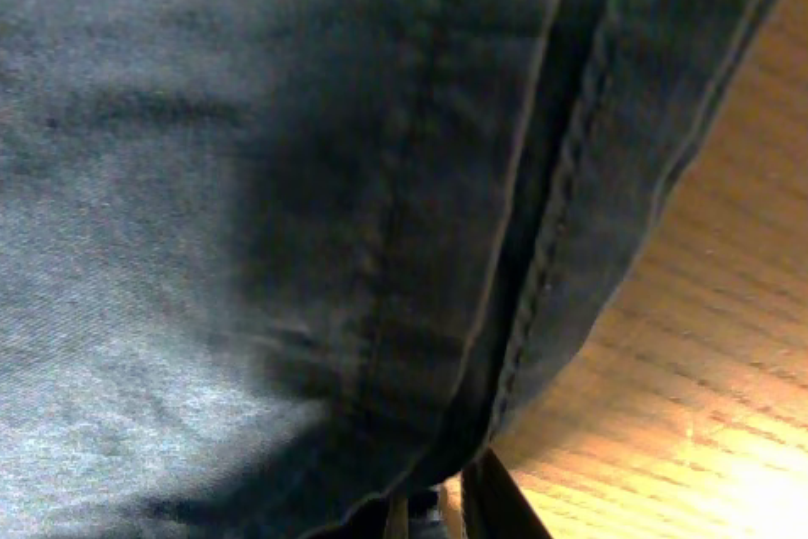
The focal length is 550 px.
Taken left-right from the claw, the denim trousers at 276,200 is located 0.7 in left.
